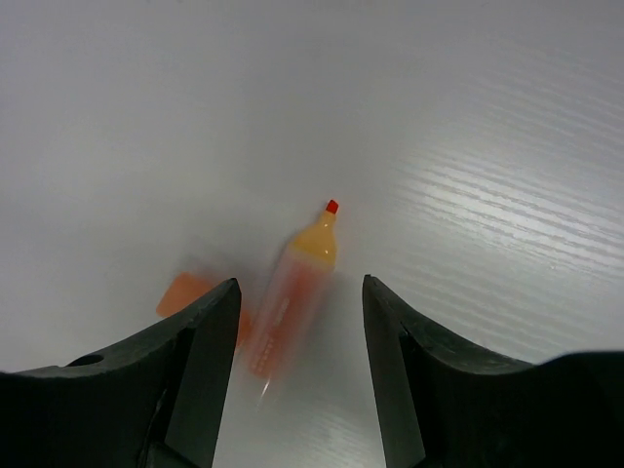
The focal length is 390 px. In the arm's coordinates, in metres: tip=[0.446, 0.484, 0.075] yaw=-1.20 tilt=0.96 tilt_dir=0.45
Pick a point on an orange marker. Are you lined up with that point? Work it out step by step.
Orange marker: at (299, 280)
Going straight down, the gripper lands at: (307, 284)
Offset right in the image ≈ -0.003 m
Offset up in the image ≈ 0.002 m
Image right, in the arm's axes = (cos(yaw), sin(yaw)) = (cos(-1.20), sin(-1.20)) = (0.362, -0.932)
Image up, in the arm's axes = (-sin(yaw), cos(yaw)) = (0.932, 0.362)
Move = offset right * image right + offset up * image up = -0.003 * (0.362, -0.932) + 0.002 * (0.932, 0.362) = (0.001, 0.004) m
New position = tip + move = (0.446, 0.484) + (0.001, 0.004) = (0.447, 0.488) m
Length of the move = sqrt(0.001^2 + 0.004^2) = 0.004 m
Lined up (within 0.02 m)? 0.004 < 0.02, so yes
